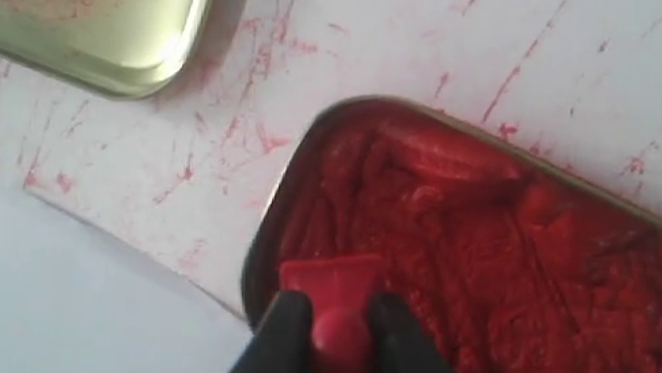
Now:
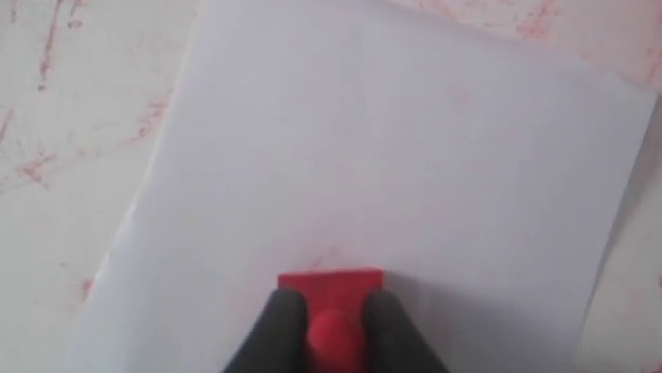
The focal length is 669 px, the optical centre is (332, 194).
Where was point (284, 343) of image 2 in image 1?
on the gripper
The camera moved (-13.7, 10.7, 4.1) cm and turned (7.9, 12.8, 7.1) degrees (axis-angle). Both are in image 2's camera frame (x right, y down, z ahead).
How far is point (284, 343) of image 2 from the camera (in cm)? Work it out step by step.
Same point in image 1: it moves with the camera, so can't triangulate
Depth ~ 10.4 cm
